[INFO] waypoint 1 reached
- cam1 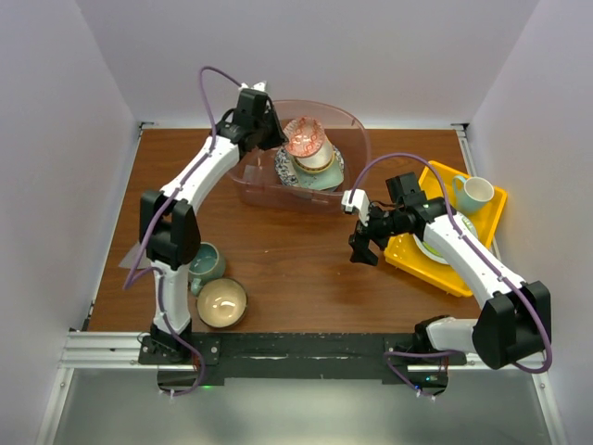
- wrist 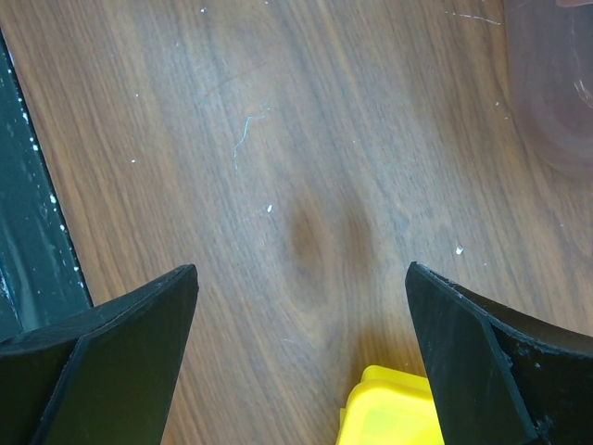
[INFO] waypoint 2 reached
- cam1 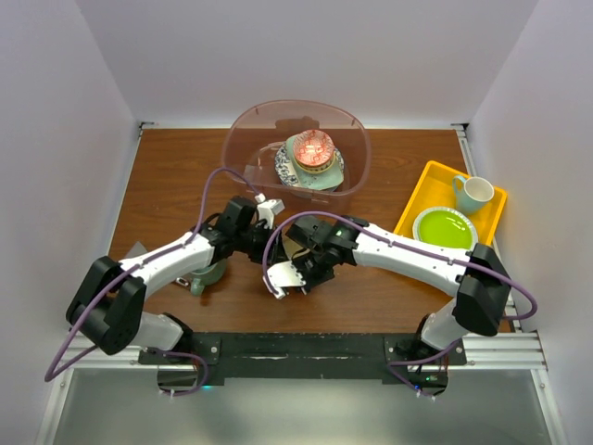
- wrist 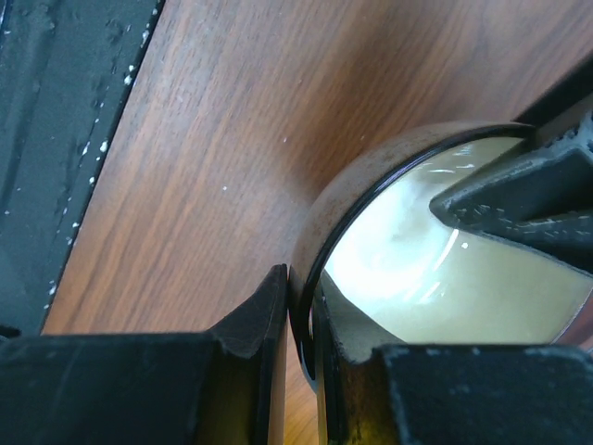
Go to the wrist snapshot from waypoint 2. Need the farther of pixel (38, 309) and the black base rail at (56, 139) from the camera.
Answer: pixel (38, 309)
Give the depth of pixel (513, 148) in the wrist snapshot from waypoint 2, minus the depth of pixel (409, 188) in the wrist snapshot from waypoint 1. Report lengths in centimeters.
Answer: -13.3
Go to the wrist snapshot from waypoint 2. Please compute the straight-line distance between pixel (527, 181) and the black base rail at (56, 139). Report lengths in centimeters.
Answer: 23.4
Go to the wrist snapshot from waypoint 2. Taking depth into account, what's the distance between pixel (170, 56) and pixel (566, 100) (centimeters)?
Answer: 18.5
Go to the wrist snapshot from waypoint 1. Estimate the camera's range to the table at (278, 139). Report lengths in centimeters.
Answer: 26.5
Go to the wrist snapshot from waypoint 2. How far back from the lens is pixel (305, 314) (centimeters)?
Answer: 11.3
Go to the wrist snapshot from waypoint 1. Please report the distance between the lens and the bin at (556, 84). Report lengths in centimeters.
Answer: 24.3
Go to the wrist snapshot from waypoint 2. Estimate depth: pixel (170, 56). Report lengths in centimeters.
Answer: 19.5
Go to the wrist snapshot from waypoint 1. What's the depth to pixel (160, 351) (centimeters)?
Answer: 11.2
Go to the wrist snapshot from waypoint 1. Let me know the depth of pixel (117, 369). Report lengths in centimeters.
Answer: 8.6
